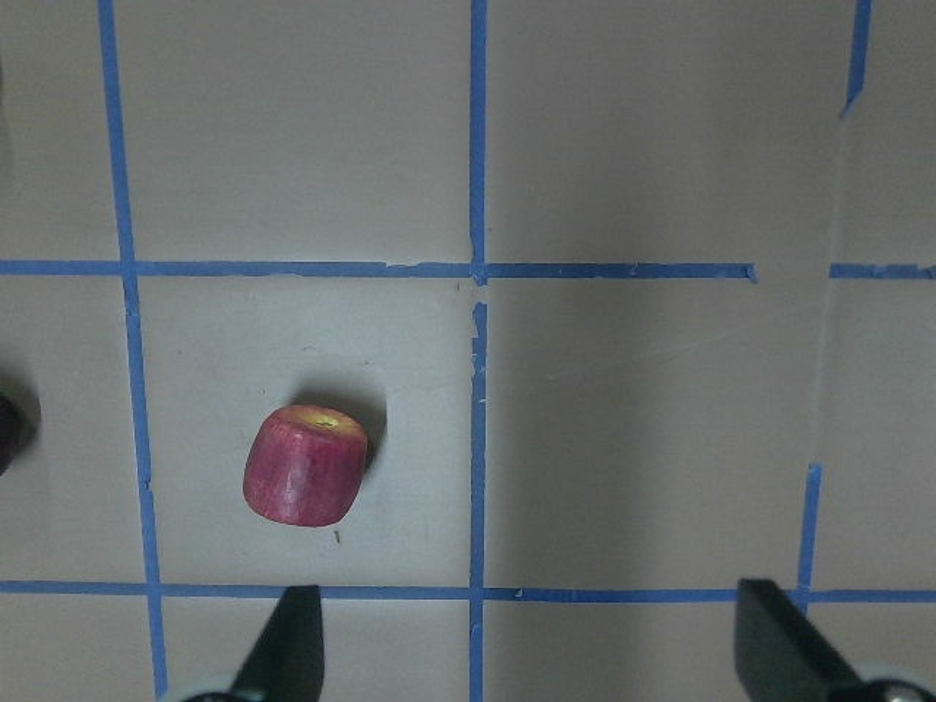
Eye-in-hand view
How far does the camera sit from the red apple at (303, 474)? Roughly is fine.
The red apple at (303, 474) sits about 415 mm away.
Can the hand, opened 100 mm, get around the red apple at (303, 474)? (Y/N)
Y
